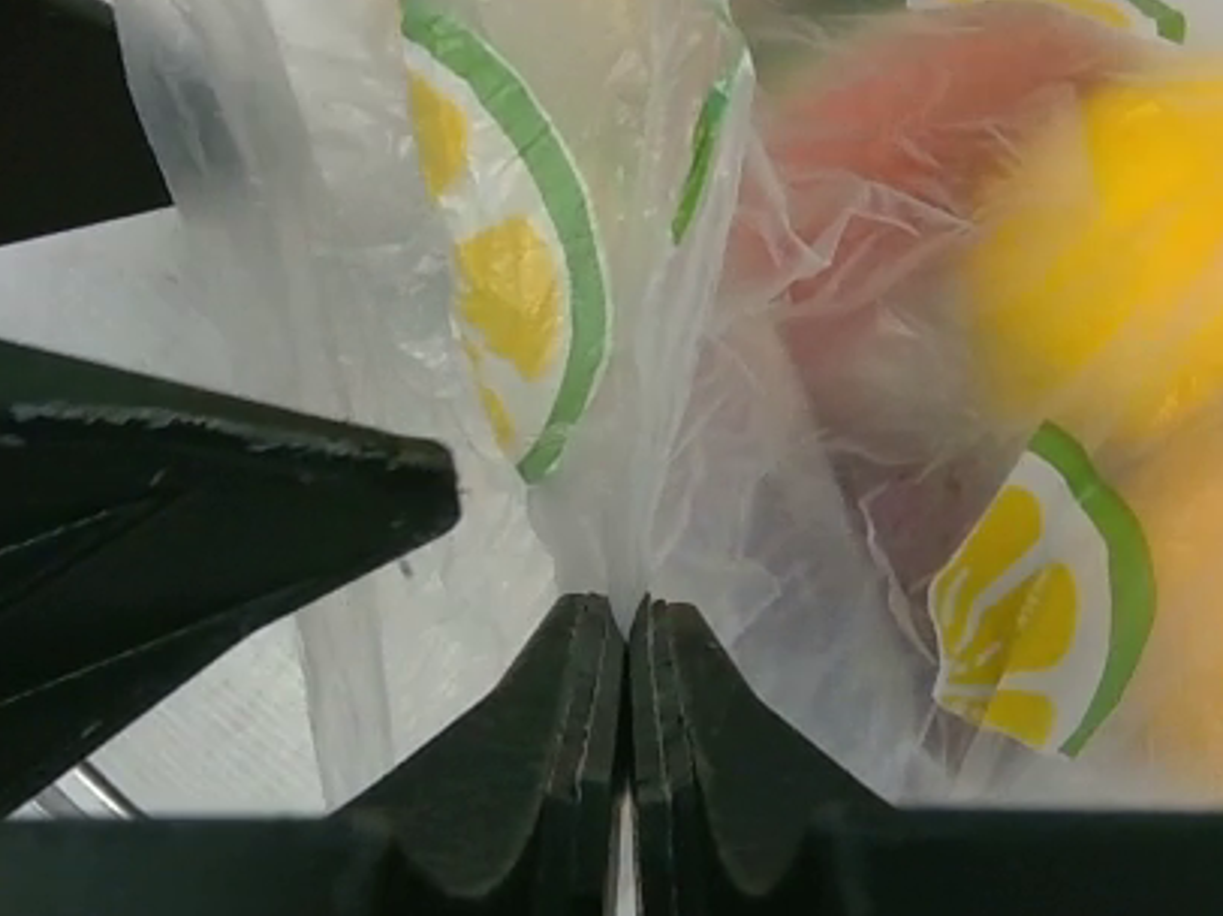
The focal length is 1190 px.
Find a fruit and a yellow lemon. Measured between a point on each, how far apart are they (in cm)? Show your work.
Fruit: at (1040, 604), depth ≈ 23.3 cm
Yellow lemon: at (1161, 227), depth ≈ 24.2 cm
Gap across the image ≈ 8.1 cm
Depth gap = 24.2 − 23.3 = 0.9 cm
Total distance = √(gap across the image² + depth gap²) = √(8.1² + 0.9²) = 8.1 cm
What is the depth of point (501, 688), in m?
0.107
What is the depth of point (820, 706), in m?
0.288
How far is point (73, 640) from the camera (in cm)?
12.2
